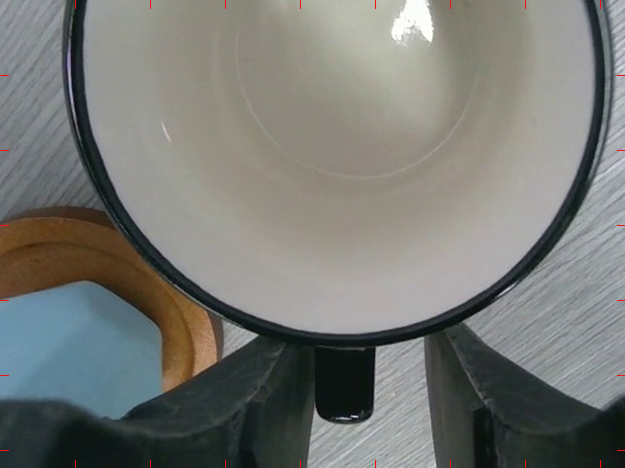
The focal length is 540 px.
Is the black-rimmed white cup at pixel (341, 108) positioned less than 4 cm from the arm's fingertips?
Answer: No.
